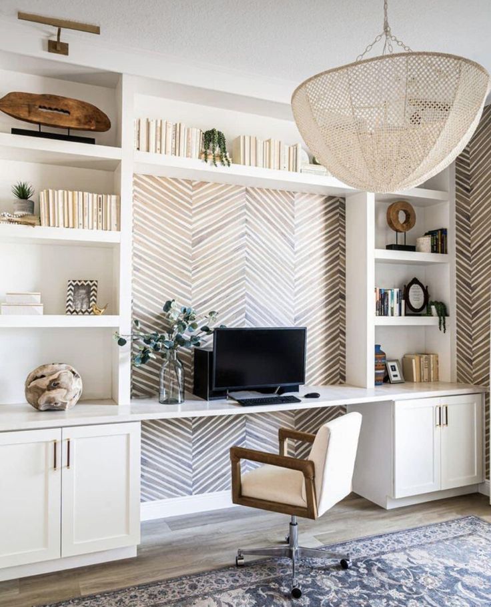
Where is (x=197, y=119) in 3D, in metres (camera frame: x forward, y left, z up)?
(3.48, 0.34, 1.31)

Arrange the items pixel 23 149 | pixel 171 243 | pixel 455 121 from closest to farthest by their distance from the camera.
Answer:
pixel 455 121
pixel 23 149
pixel 171 243

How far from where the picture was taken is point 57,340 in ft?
10.1

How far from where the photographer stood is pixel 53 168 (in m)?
3.08

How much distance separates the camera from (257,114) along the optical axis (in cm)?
362

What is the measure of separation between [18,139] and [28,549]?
2209 millimetres

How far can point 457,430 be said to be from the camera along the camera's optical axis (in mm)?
3666

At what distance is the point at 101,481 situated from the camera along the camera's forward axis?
2.64 metres

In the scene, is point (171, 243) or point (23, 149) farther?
point (171, 243)

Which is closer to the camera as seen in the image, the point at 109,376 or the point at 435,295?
the point at 109,376

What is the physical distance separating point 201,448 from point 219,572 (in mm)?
969

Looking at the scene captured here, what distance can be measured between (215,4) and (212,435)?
2.68 m

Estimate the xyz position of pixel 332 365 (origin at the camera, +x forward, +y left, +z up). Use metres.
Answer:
(3.95, -0.70, -0.50)

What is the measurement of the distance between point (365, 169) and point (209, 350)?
1.77 meters

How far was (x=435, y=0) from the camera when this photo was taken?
2439 mm

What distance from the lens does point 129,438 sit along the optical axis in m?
2.70

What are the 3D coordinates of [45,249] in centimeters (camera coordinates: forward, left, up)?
(305, 125, 33)

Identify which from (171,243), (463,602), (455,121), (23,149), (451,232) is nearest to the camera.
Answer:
(455,121)

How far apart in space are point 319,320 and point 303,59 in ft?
6.17

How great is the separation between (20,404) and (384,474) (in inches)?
98.2

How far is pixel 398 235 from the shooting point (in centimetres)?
421

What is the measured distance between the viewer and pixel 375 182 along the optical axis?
1.78 metres

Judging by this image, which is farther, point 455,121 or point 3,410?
point 3,410
